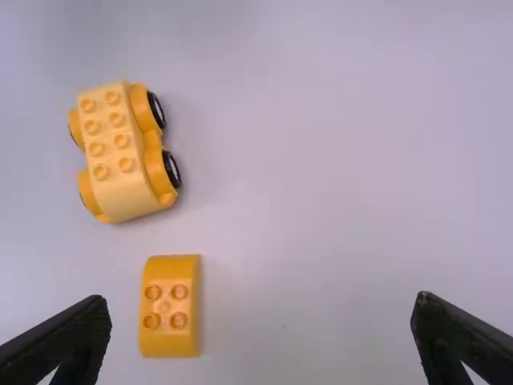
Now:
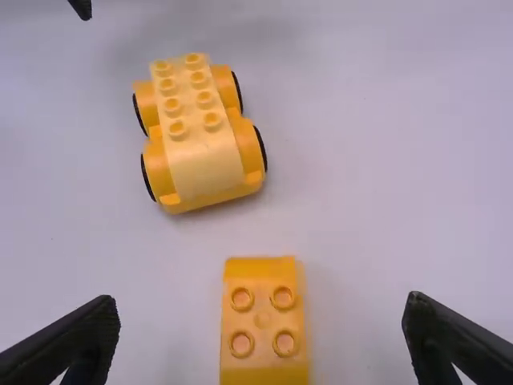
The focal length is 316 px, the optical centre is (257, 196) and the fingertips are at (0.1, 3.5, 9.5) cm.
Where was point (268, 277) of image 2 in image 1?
[170, 278]
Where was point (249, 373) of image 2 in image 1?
[156, 339]
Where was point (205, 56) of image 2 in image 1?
[122, 89]
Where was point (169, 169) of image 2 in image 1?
[96, 200]
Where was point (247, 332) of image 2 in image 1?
[155, 314]
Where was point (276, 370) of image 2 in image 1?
[171, 337]
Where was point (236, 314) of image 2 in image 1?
[149, 303]
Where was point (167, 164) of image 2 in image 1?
[93, 196]
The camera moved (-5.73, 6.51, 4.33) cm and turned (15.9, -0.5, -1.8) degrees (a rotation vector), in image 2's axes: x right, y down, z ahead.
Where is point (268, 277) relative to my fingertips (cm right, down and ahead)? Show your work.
In image 1: (170, 278)
Lens distortion: small
With the camera's turn undone = (170, 278) rotated by (-15.9, 0.5, 1.8) degrees = (158, 378)
Parallax in x = 158 - 268 = -110 px
Pixels from centre = 158 - 257 = -99 px
Depth = (focal length * move right - pixels from centre * move ahead) / parallax = (316 * (-5.73) - (-99) * 4.33) / (-110) = (-1810.68 - (-428.67)) / (-110) = -1382.01 / (-110) = 12.6 cm
Right of the camera = (x - centre x) * depth / focal length = (268 - 257) * 12.6 / 316 = 0.4 cm
Down from the camera = (y - centre y) * depth / focal length = (277 - 196) * 12.6 / 316 = 3.2 cm
From the fingertips = (right, down, depth) - fingertips = (0.4, 3.2, 12.6) - (0.1, 3.5, 9.5) = (0.3, -0.3, 3.1) cm
Between the fingers? no
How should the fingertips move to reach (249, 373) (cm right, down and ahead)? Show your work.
In image 1: (156, 339)
Lens distortion: small
With the camera's turn undone = (156, 339) rotated by (-15.9, 0.5, 1.8) degrees = (133, 459)
Parallax in x = 133 - 249 = -116 px
Pixels from centre = 133 - 257 = -124 px
Depth = (focal length * move right - pixels from centre * move ahead) / parallax = (316 * (-5.73) - (-124) * 4.33) / (-116) = (-1810.68 - (-536.92)) / (-116) = -1273.76 / (-116) = 11.0 cm
Right of the camera = (x - centre x) * depth / focal length = (249 - 257) * 11.0 / 316 = -0.3 cm
Down from the camera = (y - centre y) * depth / focal length = (373 - 196) * 11.0 / 316 = 6.2 cm
From the fingertips = (right, down, depth) - fingertips = (-0.3, 6.2, 11.0) - (0.1, 3.5, 9.5) = (-0.4, 2.7, 1.5) cm
Between the fingers? no
